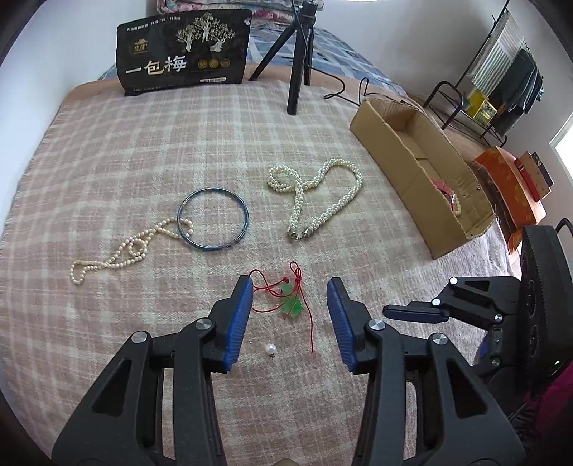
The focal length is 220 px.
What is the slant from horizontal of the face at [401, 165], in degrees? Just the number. 82
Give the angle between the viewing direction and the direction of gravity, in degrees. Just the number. 30
